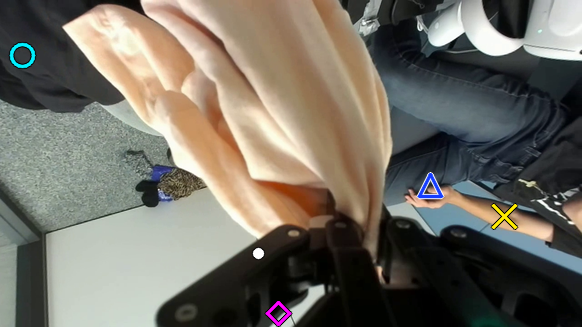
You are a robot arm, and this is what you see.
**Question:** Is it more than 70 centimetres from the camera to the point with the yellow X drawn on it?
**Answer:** yep

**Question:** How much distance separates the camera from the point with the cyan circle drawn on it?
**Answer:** Looking through the camera, the point with the cyan circle drawn on it is about 25.6 centimetres away.

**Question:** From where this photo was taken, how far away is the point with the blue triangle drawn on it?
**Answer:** The point with the blue triangle drawn on it is at a depth of 102.3 centimetres.

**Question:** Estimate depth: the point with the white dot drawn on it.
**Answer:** From where the picture was taken, the point with the white dot drawn on it is about 10.8 centimetres away.

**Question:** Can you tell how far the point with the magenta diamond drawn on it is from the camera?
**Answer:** The depth of the point with the magenta diamond drawn on it is 11.4 centimetres.

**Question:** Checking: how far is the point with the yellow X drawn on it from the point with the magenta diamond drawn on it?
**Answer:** The estimated distance from the point with the magenta diamond drawn on it to the point with the yellow X drawn on it is 115.7 centimetres.

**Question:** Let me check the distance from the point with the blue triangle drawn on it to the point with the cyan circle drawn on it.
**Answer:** The straight-line distance between the point with the blue triangle drawn on it and the point with the cyan circle drawn on it is 100.4 centimetres.

